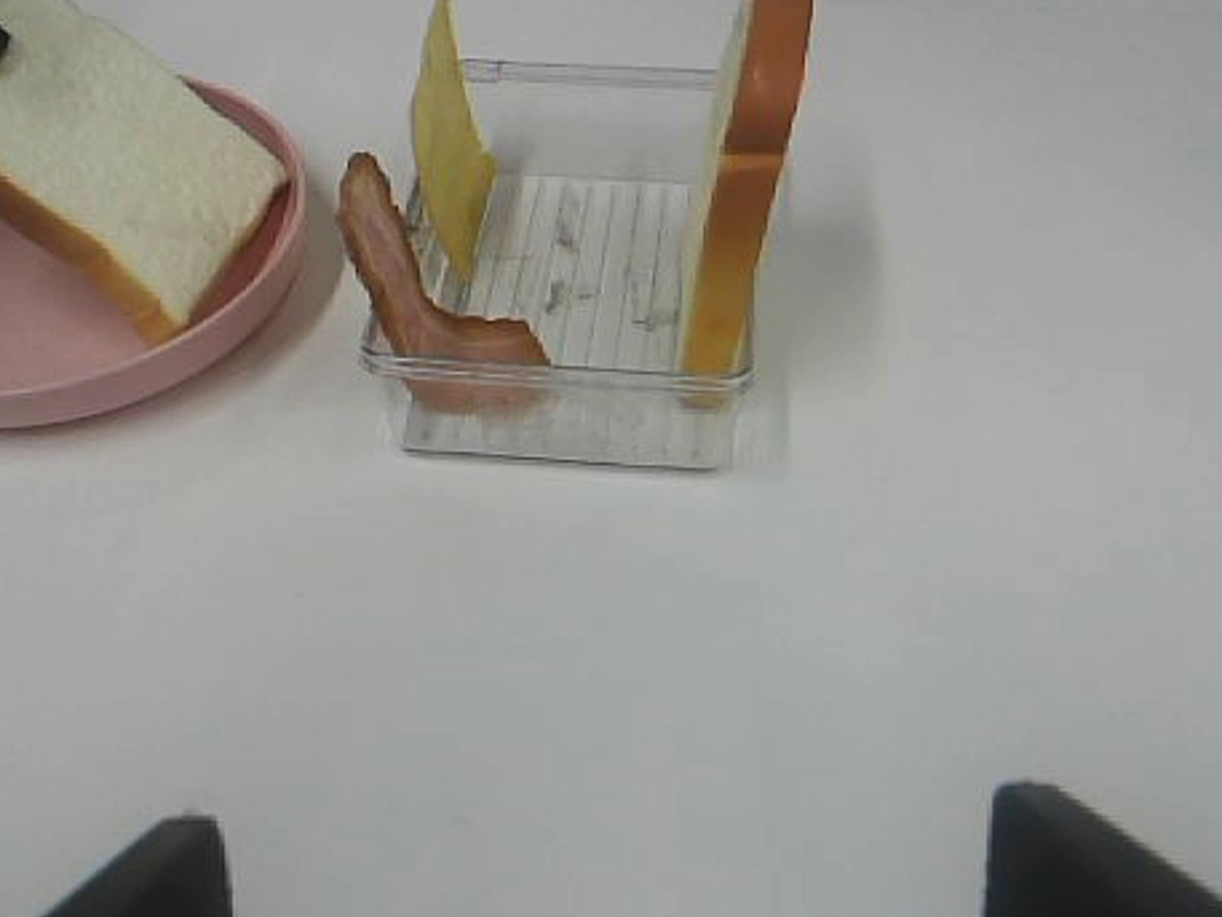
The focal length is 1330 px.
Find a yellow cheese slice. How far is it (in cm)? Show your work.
Position in the image: (455, 164)
Edge pixels: (427, 28), (473, 253)
Size in the image = √((473 − 427)² + (253 − 28)²) = 230 px
Real size ≈ 8.8 cm
Distance from the camera = focal length × real size ÷ size in the image = 1330 × 8.8 ÷ 230 = 50.9 cm
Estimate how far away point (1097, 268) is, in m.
0.544
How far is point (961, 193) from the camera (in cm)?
57.6
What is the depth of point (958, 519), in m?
0.460
